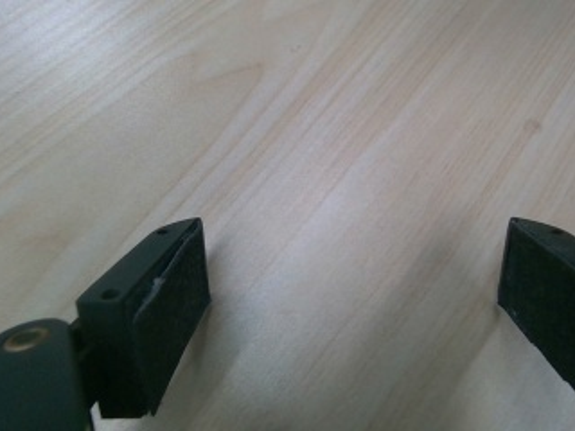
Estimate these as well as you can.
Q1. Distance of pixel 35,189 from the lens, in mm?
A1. 119 mm

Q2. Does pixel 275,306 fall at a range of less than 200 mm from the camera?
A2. Yes

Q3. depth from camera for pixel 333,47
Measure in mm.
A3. 138 mm

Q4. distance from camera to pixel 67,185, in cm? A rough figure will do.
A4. 12 cm

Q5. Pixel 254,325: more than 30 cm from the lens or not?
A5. No

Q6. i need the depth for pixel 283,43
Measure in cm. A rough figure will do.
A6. 14 cm

